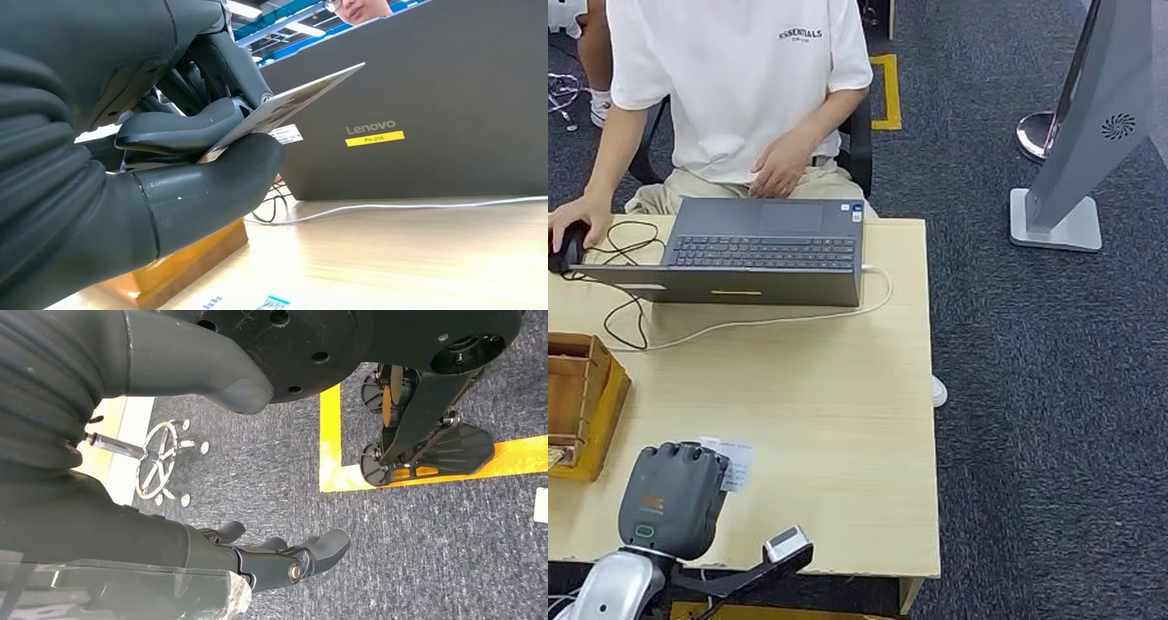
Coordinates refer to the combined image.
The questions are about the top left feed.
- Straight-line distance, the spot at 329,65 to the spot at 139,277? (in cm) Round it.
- Straight line: 29 centimeters.
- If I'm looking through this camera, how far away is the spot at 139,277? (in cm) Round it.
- 25 centimeters or so.
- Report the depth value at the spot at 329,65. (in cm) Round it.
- Maybe 32 centimeters.
